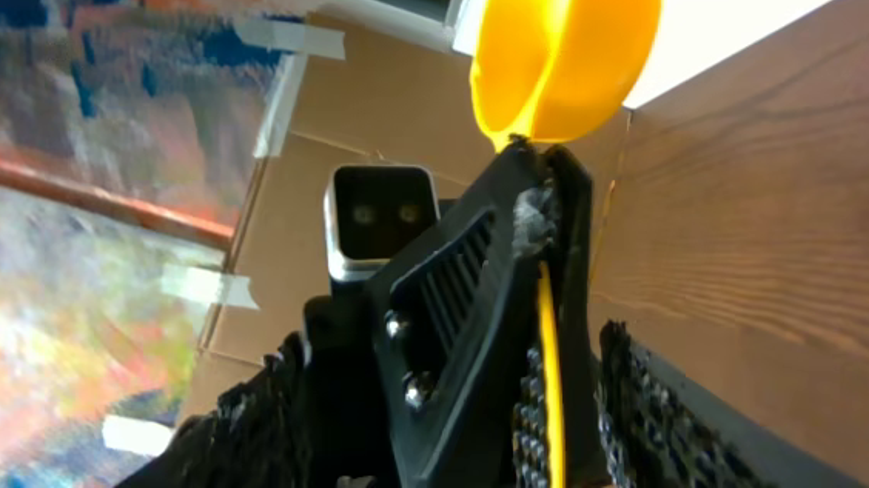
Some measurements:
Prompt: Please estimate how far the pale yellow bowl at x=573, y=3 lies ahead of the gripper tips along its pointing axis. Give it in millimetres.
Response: Around 40 millimetres

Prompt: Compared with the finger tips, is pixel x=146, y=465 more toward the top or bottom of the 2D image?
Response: Bottom

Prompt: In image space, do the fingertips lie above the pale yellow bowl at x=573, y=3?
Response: No

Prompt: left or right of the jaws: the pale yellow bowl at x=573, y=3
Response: Right

